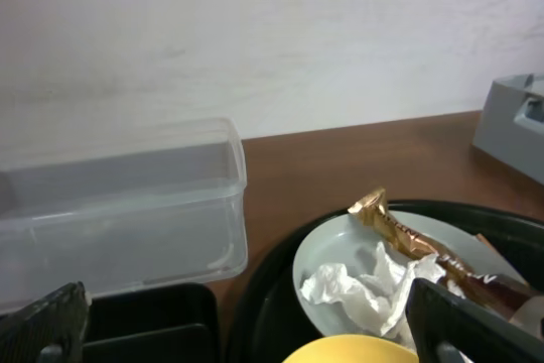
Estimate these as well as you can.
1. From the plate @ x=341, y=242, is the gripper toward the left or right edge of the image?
left
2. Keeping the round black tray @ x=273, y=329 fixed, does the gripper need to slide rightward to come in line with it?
yep
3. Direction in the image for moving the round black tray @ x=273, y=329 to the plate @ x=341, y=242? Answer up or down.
up
